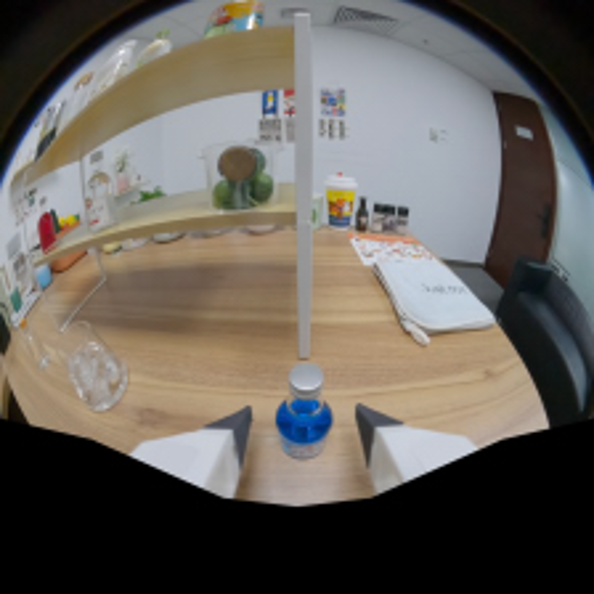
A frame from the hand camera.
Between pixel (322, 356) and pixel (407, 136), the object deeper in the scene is pixel (407, 136).
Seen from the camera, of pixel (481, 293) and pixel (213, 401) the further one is pixel (481, 293).
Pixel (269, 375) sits 23.3 centimetres from the camera.
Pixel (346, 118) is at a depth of 144.1 centimetres.
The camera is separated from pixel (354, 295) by 35.5 centimetres.
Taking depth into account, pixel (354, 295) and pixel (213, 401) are 25.3 centimetres apart.
